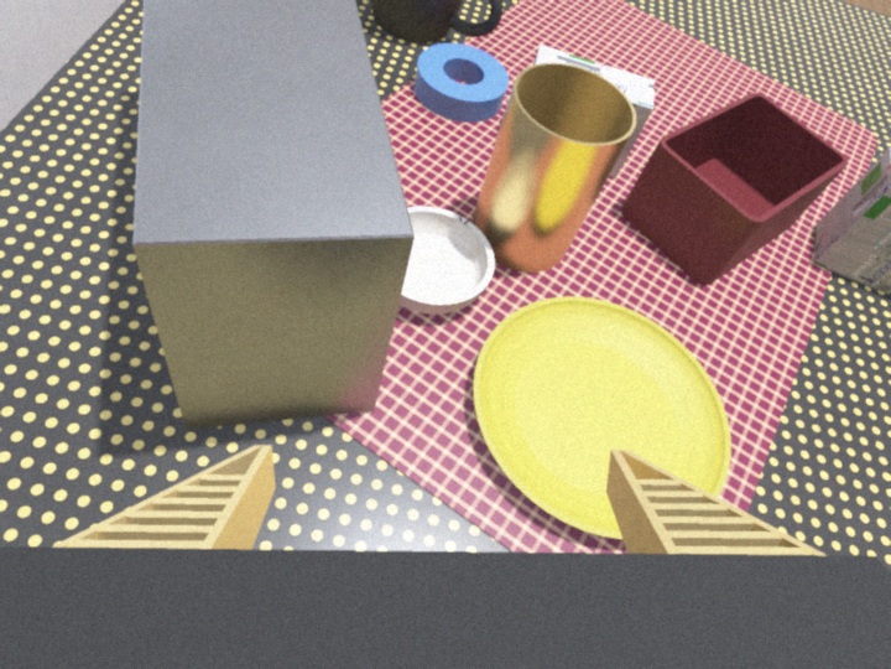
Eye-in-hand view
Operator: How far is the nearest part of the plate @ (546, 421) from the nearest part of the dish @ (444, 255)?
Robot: Approx. 2 cm
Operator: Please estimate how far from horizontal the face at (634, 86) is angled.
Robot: Approx. 0°
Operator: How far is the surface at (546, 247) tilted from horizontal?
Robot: Approx. 89°
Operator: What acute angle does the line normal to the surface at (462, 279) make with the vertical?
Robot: Approx. 0°
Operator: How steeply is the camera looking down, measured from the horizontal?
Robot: Approx. 54°
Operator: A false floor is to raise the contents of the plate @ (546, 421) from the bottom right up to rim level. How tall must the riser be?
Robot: Approx. 1 cm
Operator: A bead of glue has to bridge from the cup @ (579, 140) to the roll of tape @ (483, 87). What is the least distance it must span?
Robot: Approx. 8 cm
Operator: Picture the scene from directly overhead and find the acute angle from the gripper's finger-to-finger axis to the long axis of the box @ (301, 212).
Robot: Approx. 77°
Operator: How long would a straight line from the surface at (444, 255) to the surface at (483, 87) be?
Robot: Approx. 16 cm
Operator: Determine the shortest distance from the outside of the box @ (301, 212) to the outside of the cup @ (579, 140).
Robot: Approx. 8 cm
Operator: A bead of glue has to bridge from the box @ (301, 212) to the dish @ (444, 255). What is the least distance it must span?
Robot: Approx. 1 cm
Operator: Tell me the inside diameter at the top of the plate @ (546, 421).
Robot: Approx. 14 cm
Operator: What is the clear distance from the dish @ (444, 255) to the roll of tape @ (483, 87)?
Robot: Approx. 11 cm
